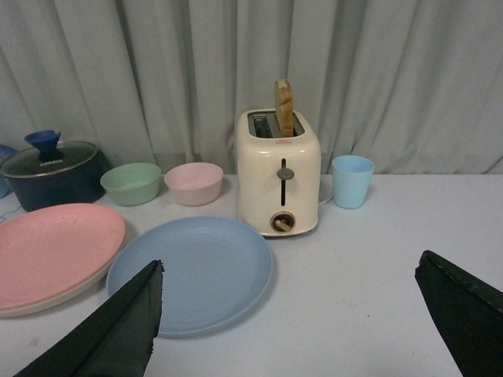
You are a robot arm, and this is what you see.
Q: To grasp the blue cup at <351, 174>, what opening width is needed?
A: approx. 6.4cm
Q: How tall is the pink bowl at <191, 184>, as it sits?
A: approx. 4.2cm
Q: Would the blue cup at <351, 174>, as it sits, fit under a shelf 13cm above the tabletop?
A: yes
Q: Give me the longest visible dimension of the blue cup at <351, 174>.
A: approx. 10.3cm
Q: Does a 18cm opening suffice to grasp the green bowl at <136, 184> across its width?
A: yes
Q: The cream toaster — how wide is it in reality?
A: approx. 12.4cm
